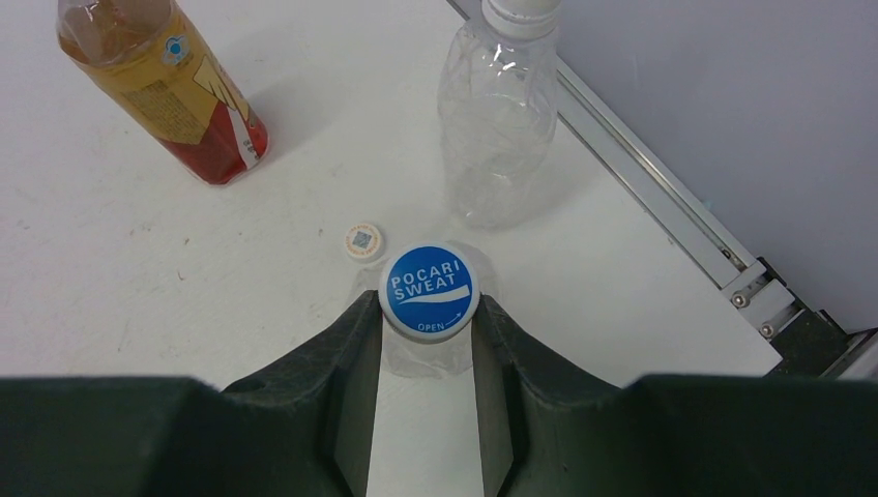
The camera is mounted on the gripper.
The blue-and-white cap at <428, 287> measures 2.8 cm across.
Of the white cap at <528, 28> and the blue-and-white cap at <428, 287>, the camera is farther from the white cap.
The camera sees the bottle at <133, 41> at a depth of 23.9 cm.
